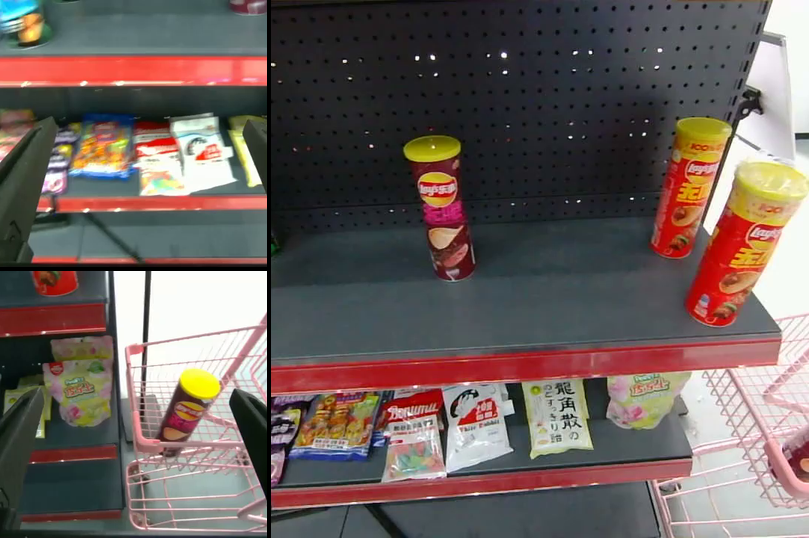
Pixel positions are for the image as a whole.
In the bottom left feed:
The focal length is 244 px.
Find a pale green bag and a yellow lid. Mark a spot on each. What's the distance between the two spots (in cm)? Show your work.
Pale green bag: at (77, 378), depth ≈ 62.6 cm
Yellow lid: at (200, 384), depth ≈ 39.9 cm
Offset across the image ≈ 24.0 cm
Depth offset = 62.6 − 39.9 = 22.7 cm
Total distance = √(offset across the image² + depth offset²) = √(24.0² + 22.7²) = 33.0 cm
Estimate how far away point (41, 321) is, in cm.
36.8
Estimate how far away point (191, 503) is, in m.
1.085
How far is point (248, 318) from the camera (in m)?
2.094
